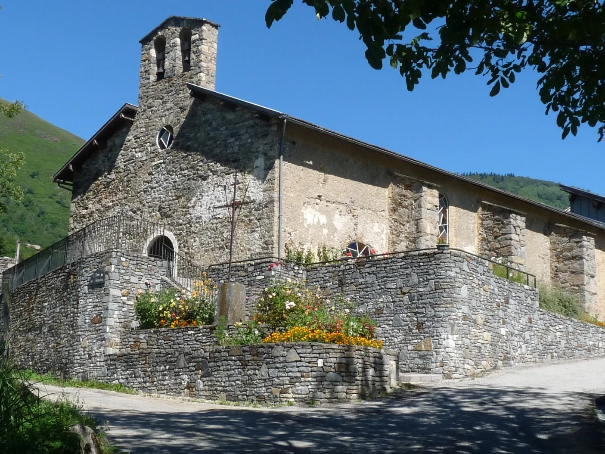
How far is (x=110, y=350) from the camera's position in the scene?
1754 cm

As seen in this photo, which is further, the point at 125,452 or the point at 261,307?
the point at 261,307

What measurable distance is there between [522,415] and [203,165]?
39.6ft

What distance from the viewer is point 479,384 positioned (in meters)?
15.8

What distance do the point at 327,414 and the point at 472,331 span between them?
575cm

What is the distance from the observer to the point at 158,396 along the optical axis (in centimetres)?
1524

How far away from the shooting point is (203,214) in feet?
68.9

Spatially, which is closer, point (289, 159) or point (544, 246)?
point (289, 159)

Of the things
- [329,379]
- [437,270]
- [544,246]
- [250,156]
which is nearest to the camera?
[329,379]

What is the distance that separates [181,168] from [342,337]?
29.9ft

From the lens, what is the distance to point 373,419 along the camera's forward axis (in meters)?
12.0

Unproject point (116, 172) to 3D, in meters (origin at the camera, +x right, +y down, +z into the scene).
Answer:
(-5.92, -1.73, 24.29)

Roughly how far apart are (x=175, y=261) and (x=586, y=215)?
704 inches

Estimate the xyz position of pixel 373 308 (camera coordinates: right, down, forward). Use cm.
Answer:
(164, 187, 1767)

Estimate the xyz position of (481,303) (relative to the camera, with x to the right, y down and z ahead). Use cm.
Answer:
(411, 175, 1765)

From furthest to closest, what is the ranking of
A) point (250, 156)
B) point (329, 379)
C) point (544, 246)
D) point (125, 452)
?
point (544, 246) → point (250, 156) → point (329, 379) → point (125, 452)

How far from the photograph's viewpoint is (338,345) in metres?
14.4

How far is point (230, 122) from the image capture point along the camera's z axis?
2086 cm

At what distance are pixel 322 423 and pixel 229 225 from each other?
31.0ft

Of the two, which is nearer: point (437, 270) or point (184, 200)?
point (437, 270)

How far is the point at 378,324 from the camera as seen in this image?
1754 cm

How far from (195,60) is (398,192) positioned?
700 centimetres

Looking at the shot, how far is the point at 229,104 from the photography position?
68.8 ft
